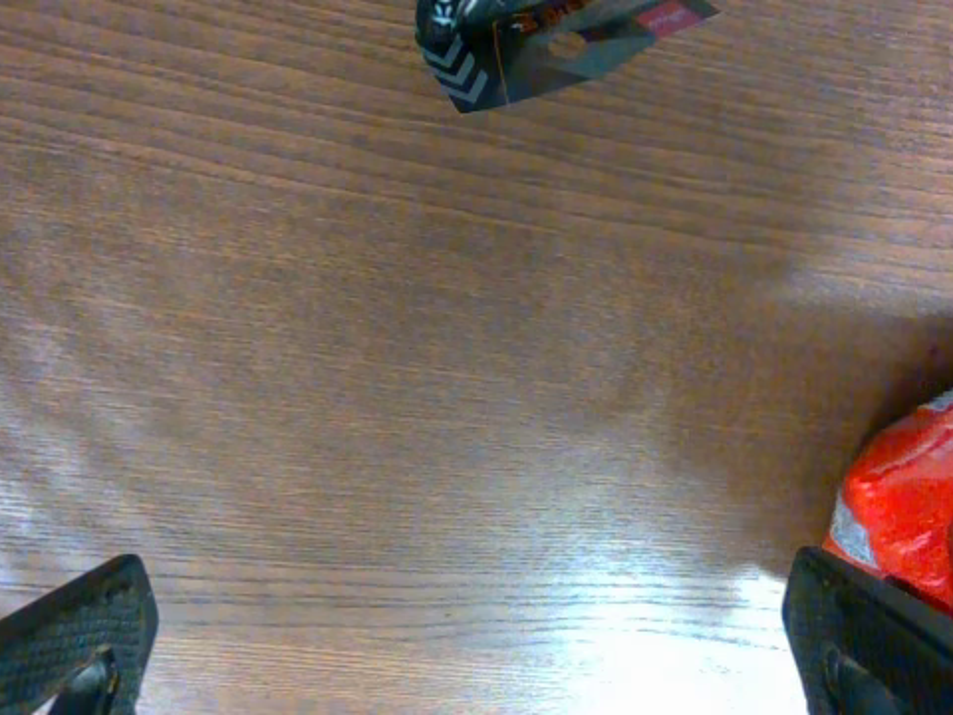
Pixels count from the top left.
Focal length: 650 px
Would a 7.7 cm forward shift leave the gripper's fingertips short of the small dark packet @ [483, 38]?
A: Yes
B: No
A: Yes
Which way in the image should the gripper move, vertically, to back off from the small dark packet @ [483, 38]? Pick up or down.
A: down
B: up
A: down
